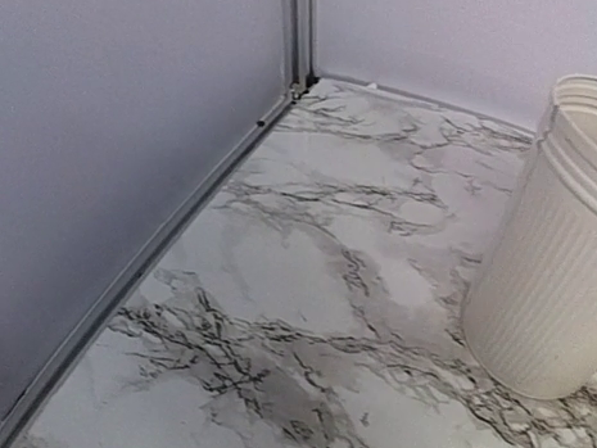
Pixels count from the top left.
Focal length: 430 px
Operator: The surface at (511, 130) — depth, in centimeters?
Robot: Somewhere near 42.2 cm.
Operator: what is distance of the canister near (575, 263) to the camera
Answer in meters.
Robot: I'd say 0.159 m.
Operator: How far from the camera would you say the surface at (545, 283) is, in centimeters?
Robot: Around 17.8 cm.
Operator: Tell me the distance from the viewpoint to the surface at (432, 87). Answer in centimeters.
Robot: 48.3 cm or so.
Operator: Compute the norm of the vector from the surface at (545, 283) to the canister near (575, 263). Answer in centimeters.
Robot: About 2.2 cm.
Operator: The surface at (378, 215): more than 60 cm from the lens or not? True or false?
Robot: false
